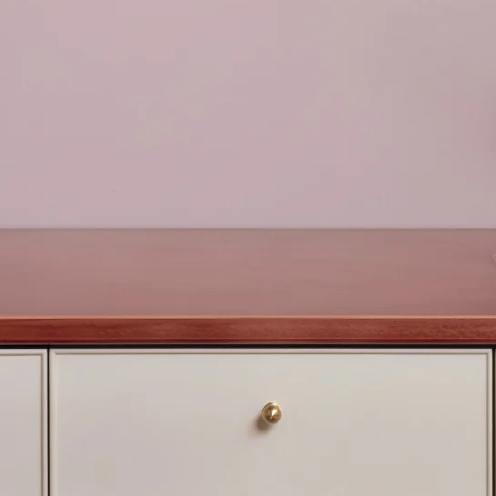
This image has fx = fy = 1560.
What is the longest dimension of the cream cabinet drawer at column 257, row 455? Physically, the cream cabinet drawer at column 257, row 455 is about 0.53 m in length.
